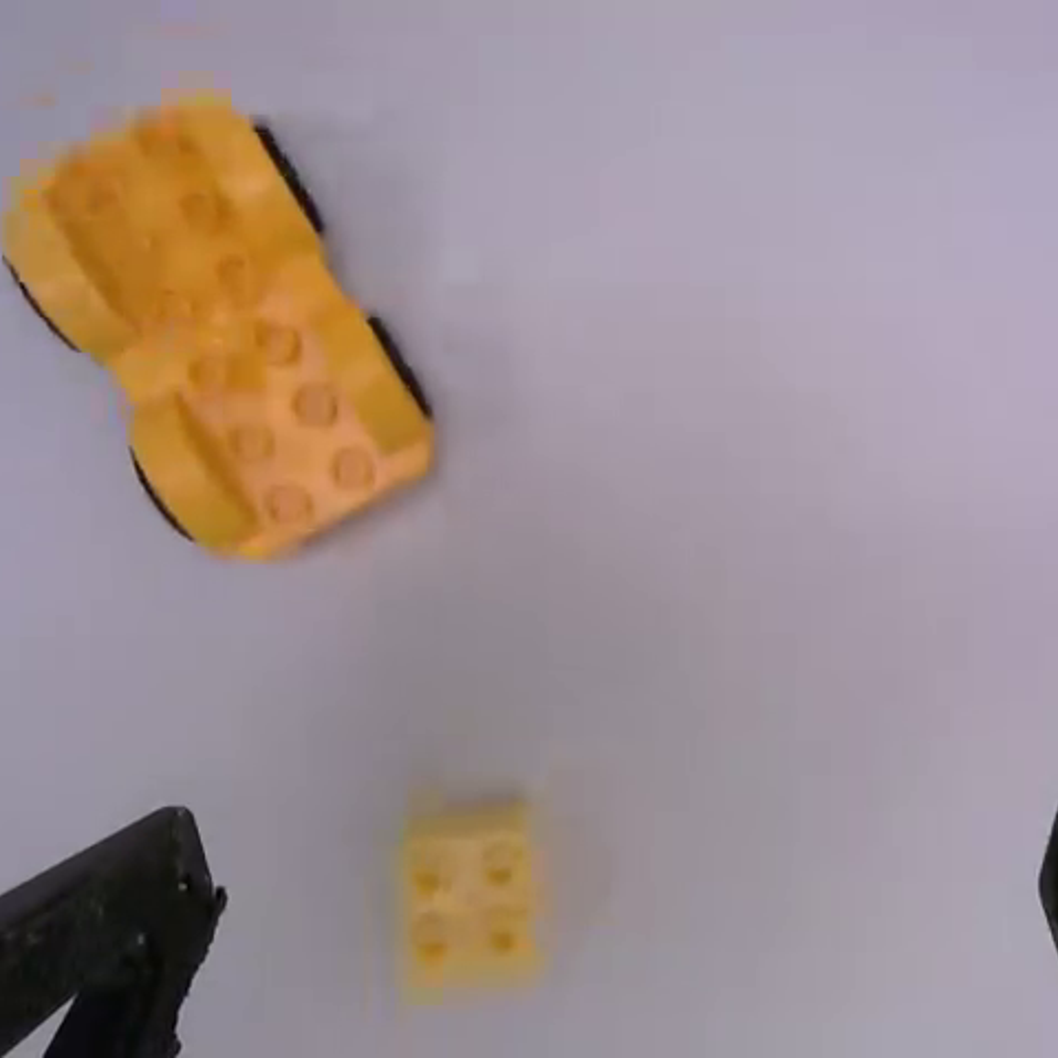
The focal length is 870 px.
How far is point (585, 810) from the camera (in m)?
0.22
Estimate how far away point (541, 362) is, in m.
0.22
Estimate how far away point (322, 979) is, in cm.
21.5
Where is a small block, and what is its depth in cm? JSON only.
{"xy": [470, 895], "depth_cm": 19.7}
